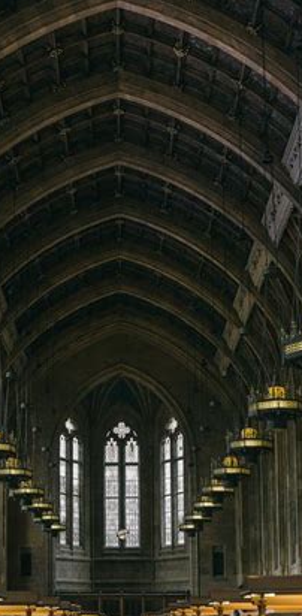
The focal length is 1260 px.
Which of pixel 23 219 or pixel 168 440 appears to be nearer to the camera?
pixel 23 219

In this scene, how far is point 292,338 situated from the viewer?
58.4 feet

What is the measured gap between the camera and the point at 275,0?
22.2 m

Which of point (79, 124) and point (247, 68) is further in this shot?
point (79, 124)

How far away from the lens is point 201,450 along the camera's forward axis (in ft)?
156

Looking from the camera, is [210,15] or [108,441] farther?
[108,441]

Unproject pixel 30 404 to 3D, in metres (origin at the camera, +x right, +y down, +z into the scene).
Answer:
(-4.42, 3.53, 46.19)

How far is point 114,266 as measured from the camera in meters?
41.2

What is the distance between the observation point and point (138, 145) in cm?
3131

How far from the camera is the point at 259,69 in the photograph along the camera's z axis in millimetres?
23272

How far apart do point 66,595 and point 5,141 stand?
2550 cm

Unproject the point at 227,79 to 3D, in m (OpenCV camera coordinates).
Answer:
(1.54, -4.54, 25.98)

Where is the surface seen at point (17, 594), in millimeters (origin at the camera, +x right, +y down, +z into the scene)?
(-1889, 4033, 17518)

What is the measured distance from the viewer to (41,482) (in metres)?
46.2

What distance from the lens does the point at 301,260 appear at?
1152 inches

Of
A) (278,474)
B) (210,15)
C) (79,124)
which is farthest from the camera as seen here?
(278,474)

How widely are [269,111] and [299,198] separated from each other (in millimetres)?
1840

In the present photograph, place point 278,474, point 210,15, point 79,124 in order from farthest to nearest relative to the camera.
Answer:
point 278,474 → point 79,124 → point 210,15

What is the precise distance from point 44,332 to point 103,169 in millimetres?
12286

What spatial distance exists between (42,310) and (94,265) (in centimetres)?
450

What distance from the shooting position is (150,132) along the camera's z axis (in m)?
30.6

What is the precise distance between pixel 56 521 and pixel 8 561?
32.2ft

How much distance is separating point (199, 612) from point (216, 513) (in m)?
25.5
